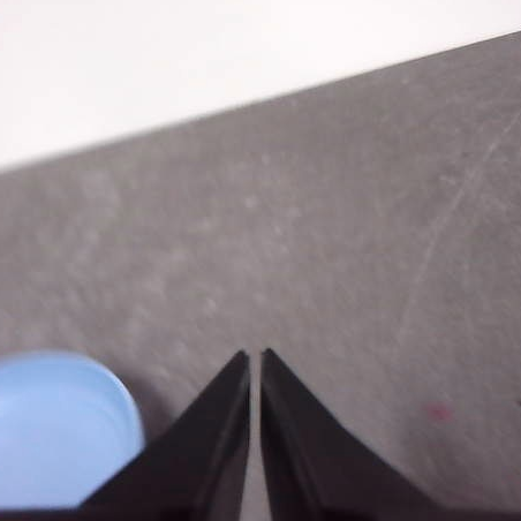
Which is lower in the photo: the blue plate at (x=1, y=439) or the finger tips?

The blue plate at (x=1, y=439)

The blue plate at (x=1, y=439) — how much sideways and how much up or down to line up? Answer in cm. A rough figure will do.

Left by 15 cm, down by 14 cm

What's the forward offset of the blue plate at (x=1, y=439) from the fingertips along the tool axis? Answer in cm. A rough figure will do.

14 cm

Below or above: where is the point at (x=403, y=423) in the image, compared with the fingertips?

Below

